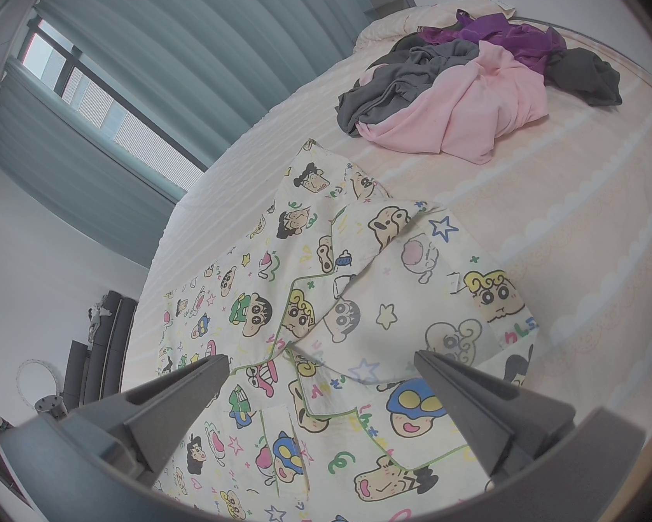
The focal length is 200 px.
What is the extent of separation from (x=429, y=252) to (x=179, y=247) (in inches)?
30.98

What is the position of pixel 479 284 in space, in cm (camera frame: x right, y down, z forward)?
(11.9, 1.8, 13.4)

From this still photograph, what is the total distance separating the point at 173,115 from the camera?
0.98 m

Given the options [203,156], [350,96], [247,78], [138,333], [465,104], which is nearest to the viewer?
[465,104]

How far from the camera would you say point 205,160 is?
1355mm

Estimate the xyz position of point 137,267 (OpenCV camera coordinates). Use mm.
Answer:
(-2281, 96, 1842)

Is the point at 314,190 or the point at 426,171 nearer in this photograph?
the point at 426,171

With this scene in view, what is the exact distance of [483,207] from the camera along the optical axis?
0.16m

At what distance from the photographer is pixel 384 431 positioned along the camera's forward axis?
0.11 m

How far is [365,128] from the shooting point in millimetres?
276

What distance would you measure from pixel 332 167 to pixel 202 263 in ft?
1.22

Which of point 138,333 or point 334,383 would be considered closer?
point 334,383

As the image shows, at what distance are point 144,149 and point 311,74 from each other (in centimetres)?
143.5

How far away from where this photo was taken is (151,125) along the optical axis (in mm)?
1016

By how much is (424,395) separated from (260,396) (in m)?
0.17

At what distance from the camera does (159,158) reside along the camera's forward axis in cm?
122.5

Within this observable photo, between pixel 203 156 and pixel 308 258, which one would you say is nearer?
pixel 308 258

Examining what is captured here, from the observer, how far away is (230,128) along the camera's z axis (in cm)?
119.5

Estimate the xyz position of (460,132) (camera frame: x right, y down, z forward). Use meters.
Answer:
(0.152, -0.141, 0.176)

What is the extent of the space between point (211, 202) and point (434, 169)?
0.69 metres

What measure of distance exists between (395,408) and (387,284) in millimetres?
100

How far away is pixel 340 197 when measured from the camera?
0.25 m

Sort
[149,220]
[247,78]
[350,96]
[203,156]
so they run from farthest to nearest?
1. [149,220]
2. [203,156]
3. [247,78]
4. [350,96]
